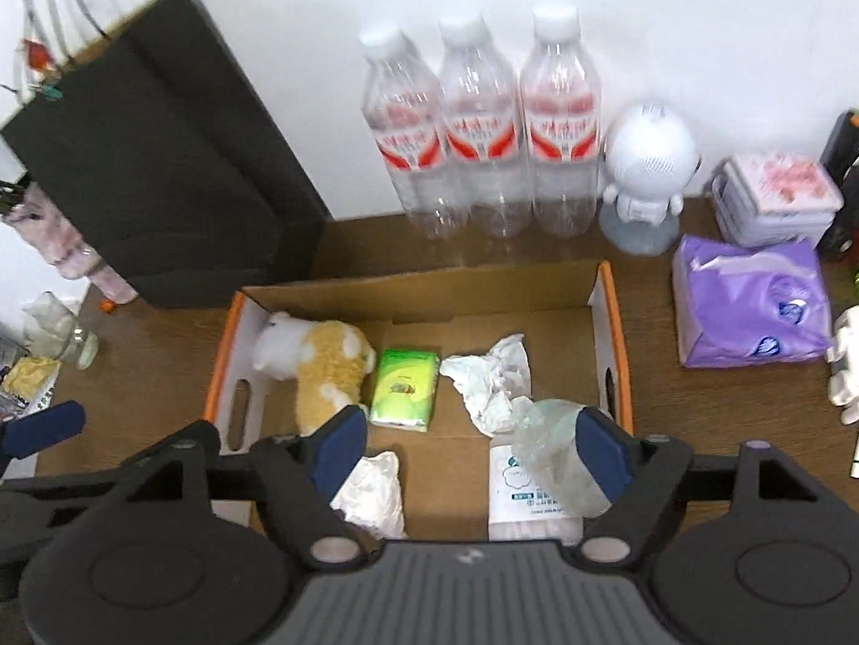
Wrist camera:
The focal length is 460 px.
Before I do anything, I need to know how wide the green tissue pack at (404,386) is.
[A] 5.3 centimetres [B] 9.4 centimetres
A
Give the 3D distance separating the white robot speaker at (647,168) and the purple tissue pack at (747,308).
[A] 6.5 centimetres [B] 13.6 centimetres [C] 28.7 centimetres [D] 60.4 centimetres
B
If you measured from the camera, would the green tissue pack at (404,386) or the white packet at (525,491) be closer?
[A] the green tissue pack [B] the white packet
B
